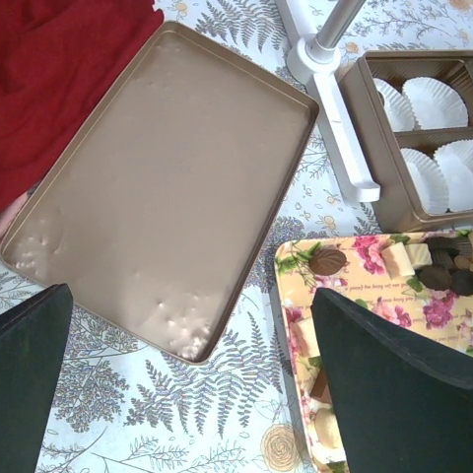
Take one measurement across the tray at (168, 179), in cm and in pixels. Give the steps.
Physical span ≈ 20.9 cm
Edge pixels: (76, 136), (265, 237)
Span in the image = √((265 − 76)² + (237 − 136)²) = 214 px
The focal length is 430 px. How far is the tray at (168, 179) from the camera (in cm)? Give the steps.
Distance = focal length × physical span ÷ span in the image = 430 × 20.9 ÷ 214 = 42.0 cm
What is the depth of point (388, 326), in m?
0.105
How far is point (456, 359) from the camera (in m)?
0.084
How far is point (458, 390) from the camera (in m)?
0.067
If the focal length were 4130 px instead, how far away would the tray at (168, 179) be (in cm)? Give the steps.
Distance = focal length × physical span ÷ span in the image = 4130 × 20.9 ÷ 214 = 403.4 cm
